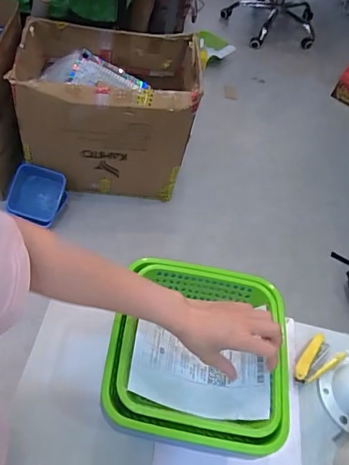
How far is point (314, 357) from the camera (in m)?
0.636
